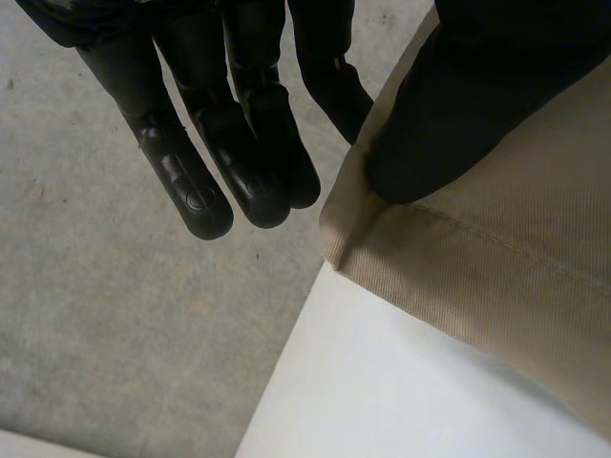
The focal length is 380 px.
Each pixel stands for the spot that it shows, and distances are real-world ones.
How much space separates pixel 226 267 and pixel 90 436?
1.041 feet

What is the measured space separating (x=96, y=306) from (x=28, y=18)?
1.281 feet

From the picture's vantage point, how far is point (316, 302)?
0.55 m

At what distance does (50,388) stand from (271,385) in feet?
1.03

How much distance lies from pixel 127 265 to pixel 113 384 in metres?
0.18

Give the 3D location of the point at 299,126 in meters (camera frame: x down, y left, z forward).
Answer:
(-0.161, 0.011, 0.570)

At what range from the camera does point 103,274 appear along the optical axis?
528 millimetres

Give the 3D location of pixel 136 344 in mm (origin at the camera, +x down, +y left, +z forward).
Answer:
(166, 250, 547)

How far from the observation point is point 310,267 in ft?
1.95

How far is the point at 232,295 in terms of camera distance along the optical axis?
0.57 meters

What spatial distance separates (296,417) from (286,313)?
175mm

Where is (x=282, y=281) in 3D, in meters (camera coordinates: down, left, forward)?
(0.078, 0.038, 0.586)

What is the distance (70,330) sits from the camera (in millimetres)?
526

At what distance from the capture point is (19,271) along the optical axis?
506mm

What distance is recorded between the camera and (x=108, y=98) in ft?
1.67

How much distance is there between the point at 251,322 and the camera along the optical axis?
58.2 cm

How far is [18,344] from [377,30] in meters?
0.70

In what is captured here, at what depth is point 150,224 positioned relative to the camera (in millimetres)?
536
